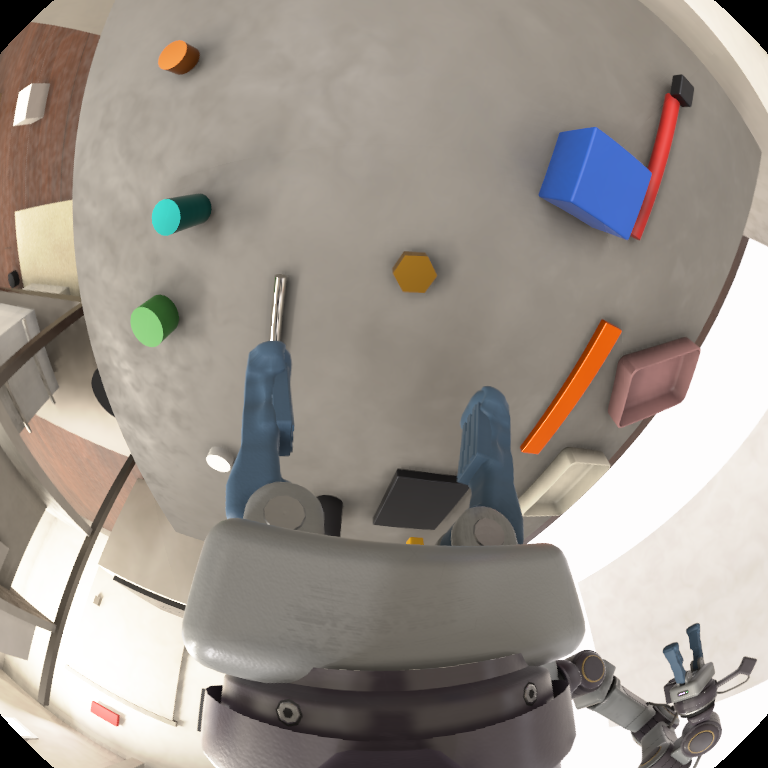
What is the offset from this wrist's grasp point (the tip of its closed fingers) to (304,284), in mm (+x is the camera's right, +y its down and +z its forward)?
(-61, -78, 101)

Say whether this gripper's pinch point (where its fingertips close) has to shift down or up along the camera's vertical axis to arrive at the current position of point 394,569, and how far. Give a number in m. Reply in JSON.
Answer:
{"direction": "down", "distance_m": 0.029}

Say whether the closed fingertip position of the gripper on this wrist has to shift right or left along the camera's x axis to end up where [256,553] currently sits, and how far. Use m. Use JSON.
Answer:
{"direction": "left", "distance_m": 0.019}

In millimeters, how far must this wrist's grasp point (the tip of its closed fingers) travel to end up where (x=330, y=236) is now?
139

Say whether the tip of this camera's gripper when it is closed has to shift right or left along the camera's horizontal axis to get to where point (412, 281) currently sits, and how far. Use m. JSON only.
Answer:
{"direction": "right", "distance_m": 0.021}

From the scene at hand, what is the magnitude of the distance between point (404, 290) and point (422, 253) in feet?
0.10

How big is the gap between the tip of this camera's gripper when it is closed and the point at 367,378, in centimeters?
15.6

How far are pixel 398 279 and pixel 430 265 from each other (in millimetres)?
25

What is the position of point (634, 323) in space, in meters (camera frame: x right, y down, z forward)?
(0.261, -0.063, 0.239)

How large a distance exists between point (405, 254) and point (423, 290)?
3.0 cm

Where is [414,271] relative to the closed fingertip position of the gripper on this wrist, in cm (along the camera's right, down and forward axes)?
(2.2, -8.0, 8.3)

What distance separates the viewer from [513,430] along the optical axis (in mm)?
324

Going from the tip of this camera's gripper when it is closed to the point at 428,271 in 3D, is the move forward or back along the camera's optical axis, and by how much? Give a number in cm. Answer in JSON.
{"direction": "forward", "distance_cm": 8.3}

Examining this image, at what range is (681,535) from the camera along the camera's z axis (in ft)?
7.95

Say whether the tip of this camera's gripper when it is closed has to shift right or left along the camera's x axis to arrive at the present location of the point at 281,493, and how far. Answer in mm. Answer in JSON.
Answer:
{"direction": "left", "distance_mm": 23}

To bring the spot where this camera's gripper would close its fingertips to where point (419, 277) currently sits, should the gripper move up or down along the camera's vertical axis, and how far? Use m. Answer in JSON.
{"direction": "up", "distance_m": 0.077}

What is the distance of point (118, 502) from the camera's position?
2.07 m

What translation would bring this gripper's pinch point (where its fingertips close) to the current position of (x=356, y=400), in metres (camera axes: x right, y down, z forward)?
(-0.026, 0.016, 0.171)

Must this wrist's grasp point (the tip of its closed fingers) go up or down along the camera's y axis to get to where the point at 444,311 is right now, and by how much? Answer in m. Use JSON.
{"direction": "up", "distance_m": 0.059}

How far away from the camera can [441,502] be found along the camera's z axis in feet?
1.26
